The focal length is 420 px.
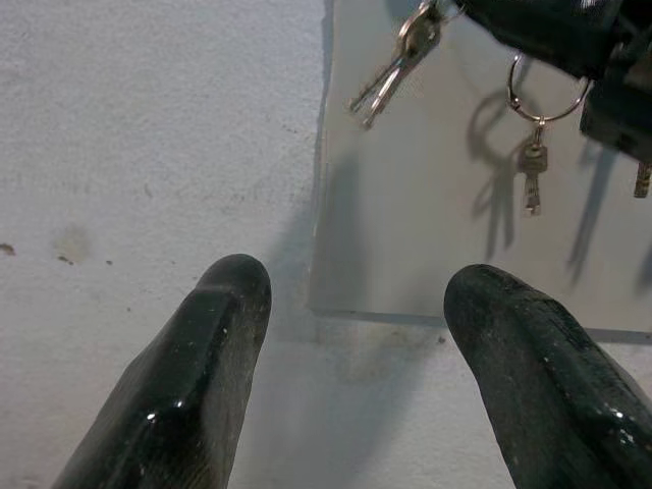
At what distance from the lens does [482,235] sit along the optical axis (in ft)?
0.81

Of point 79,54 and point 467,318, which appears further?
point 79,54

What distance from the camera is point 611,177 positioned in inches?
9.12

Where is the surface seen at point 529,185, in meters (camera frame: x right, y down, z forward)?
(0.113, -0.032, 0.234)

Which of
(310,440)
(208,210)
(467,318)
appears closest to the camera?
(467,318)

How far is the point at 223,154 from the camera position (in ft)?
0.77

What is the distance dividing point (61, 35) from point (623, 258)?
0.34 meters

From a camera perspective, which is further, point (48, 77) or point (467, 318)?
point (48, 77)

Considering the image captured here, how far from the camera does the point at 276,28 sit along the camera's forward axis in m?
0.21

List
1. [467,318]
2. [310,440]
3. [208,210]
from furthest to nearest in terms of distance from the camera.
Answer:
[310,440]
[208,210]
[467,318]

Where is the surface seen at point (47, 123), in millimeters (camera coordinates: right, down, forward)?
(-156, -66, 231)

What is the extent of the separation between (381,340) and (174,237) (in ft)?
0.49

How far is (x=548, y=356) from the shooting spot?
64 mm

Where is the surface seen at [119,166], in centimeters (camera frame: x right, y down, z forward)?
(-11.9, -4.4, 23.9)

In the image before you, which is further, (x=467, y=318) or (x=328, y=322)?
(x=328, y=322)

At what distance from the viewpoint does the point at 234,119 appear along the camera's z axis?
0.23m

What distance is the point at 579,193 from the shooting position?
0.23 m

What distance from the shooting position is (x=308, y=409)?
0.30 metres

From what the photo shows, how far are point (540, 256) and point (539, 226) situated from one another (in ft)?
0.06

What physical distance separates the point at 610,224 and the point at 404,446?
207mm

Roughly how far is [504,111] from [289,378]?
0.21 metres

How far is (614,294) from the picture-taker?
0.26 m

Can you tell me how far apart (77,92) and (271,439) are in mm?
259
